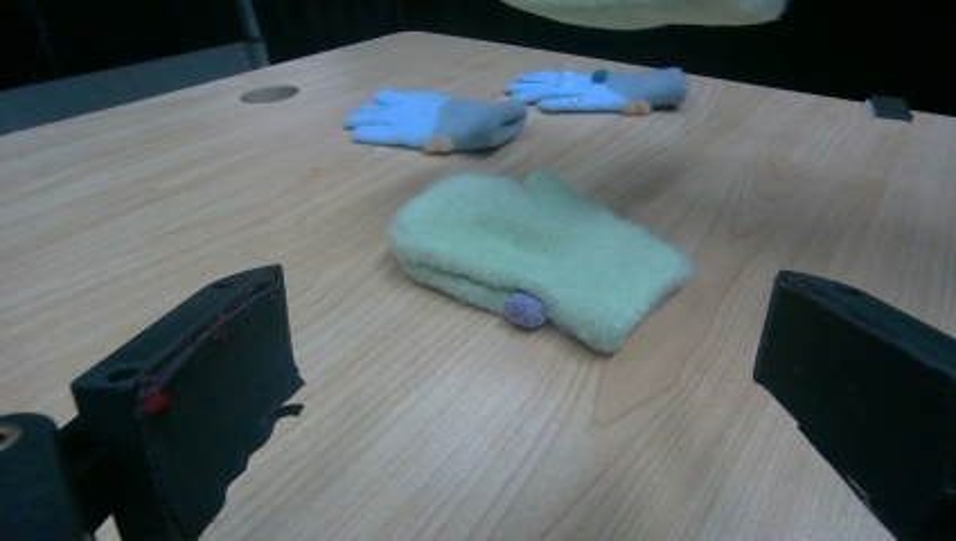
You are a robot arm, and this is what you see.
Prompt: A robot reported the blue glove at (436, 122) as the more distant object compared with the mitten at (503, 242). Was that report accurate?
Response: yes

Prompt: If the image is revealed gradually from the bottom up, which of the blue glove or the mitten appears first?
Response: the mitten

